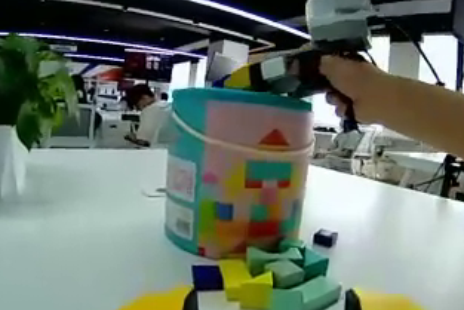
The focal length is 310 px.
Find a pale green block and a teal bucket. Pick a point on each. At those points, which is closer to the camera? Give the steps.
Pale green block: at (288, 273), depth ≈ 28.9 cm
Teal bucket: at (240, 147), depth ≈ 34.3 cm
Compare the depths: 28.9 < 34.3
Closer to the camera: pale green block
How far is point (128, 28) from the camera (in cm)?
582.4
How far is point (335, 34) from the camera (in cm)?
31.0
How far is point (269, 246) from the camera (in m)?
0.374
